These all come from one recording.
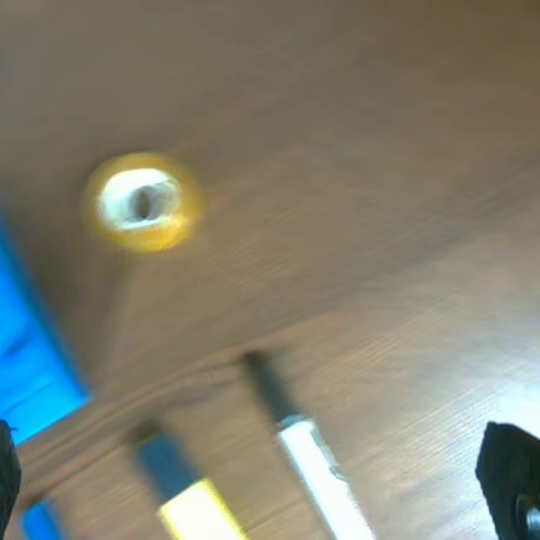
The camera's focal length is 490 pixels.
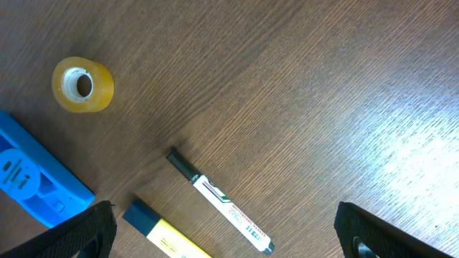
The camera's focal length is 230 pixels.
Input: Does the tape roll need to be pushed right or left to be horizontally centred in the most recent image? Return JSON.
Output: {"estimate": "right"}
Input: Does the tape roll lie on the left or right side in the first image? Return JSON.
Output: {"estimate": "left"}
